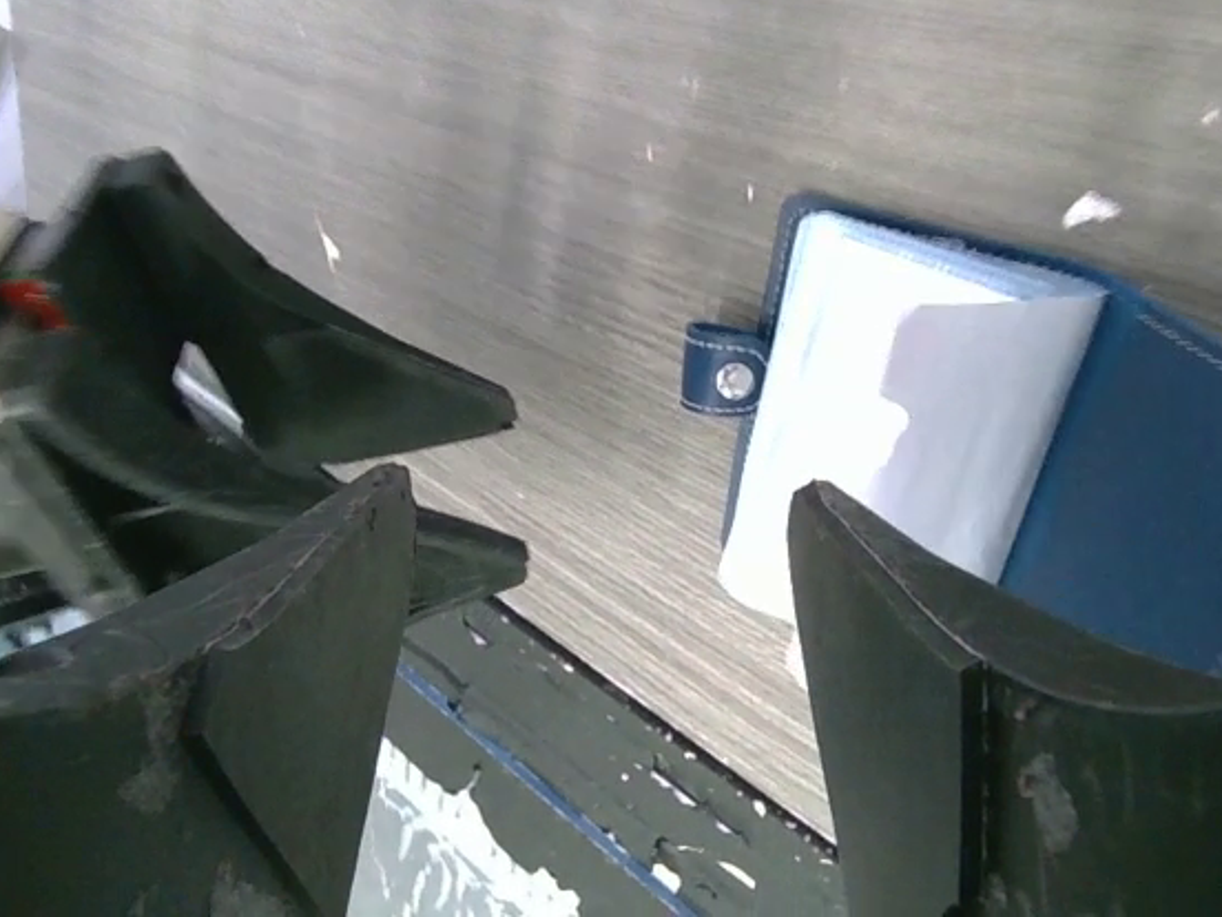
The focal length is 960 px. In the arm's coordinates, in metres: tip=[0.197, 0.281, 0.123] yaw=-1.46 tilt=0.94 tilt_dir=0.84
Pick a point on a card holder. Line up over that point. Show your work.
Card holder: at (1203, 475)
Where the gripper would land: (872, 395)
Offset right in the image ~ 0.061 m
Offset up in the image ~ -0.011 m
Image right, in the arm's axes = (cos(yaw), sin(yaw)) = (cos(-1.46), sin(-1.46)) = (0.111, -0.994)
Image up, in the arm's axes = (-sin(yaw), cos(yaw)) = (0.994, 0.111)
Move = offset right * image right + offset up * image up = 0.061 * (0.111, -0.994) + (-0.011) * (0.994, 0.111) = (-0.004, -0.062) m
Target = tip + move = (0.197, 0.281) + (-0.004, -0.062) = (0.193, 0.219) m
Distance to move = sqrt((-0.004)**2 + (-0.062)**2) = 0.062 m
Lined up before the move (within 0.02 m)? 0.062 >= 0.02, so no
